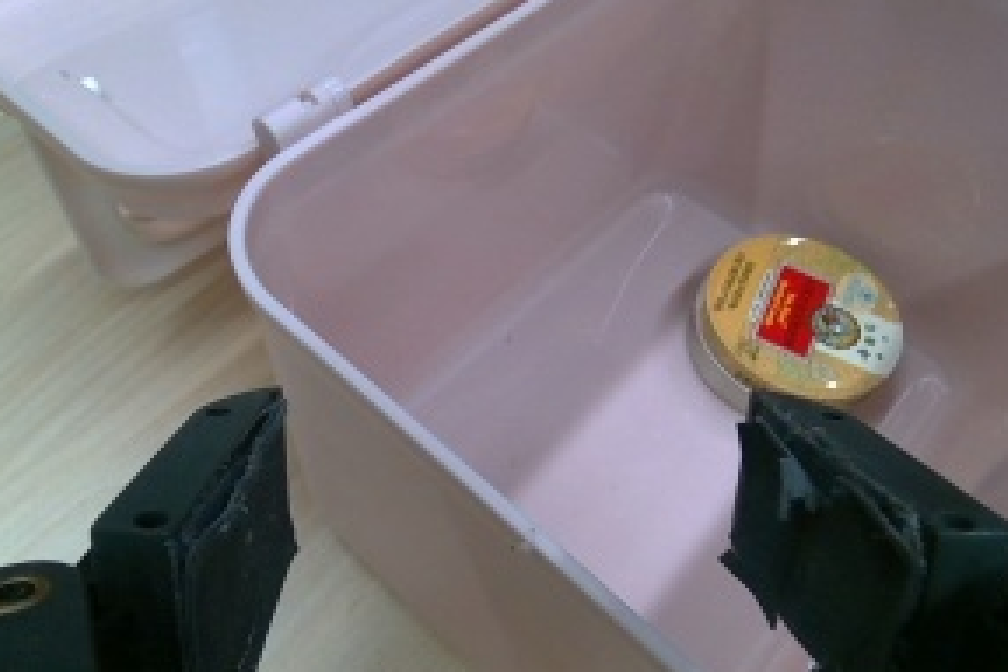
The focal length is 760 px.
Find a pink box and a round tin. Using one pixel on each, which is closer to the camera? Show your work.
Pink box: at (446, 250), depth ≈ 22.3 cm
Round tin: at (799, 320), depth ≈ 26.3 cm
Compare the depths: 22.3 < 26.3
Closer: pink box
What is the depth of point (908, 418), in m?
0.275
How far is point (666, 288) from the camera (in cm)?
29.6
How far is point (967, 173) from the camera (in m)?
0.238
